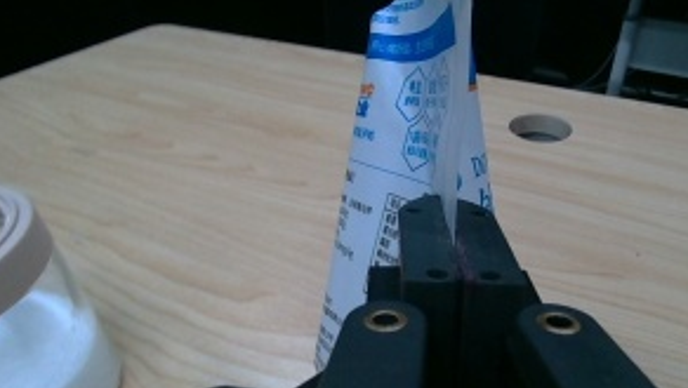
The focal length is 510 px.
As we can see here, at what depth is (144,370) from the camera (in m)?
0.245

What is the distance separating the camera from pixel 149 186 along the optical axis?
0.384 m

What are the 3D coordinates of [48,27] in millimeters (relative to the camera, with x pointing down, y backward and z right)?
(-384, -1282, -677)

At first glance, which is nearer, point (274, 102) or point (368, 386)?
point (368, 386)

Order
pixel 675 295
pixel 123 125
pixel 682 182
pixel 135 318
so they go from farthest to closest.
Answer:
pixel 123 125 > pixel 682 182 > pixel 135 318 > pixel 675 295

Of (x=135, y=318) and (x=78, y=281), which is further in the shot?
(x=78, y=281)

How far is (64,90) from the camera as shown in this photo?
0.559 m

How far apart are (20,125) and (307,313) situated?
37.5cm

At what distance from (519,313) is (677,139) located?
0.375 meters

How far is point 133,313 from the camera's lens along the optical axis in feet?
0.912

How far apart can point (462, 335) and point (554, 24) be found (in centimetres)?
175.2

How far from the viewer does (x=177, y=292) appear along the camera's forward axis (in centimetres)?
28.8

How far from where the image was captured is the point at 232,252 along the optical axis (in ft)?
1.020

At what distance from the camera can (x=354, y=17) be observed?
1.514 metres

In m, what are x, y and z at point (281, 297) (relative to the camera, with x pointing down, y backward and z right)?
(0.055, -0.275, -0.032)

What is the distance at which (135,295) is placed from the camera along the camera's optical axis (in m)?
0.289

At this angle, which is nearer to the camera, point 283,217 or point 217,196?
point 283,217

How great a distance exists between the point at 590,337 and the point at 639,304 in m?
0.214

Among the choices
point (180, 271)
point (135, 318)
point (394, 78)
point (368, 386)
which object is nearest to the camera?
point (368, 386)

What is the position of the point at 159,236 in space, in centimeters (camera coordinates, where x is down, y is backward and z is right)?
(2.7, -33.2, -11.4)

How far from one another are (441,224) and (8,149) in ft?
1.525

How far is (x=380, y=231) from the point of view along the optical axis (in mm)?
133

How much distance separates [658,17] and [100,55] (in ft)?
4.595
